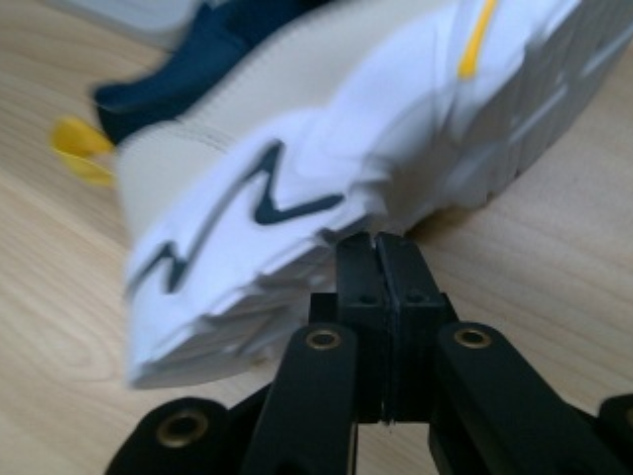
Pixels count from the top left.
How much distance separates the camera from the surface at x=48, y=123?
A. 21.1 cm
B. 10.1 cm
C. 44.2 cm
A

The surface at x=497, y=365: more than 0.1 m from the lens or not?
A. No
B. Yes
A

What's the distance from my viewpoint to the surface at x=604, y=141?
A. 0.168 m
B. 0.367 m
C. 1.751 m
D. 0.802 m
A

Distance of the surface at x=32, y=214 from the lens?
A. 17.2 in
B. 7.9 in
B

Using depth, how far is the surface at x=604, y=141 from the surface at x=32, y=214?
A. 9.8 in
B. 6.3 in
A

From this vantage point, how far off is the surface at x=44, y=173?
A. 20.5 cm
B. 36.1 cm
A

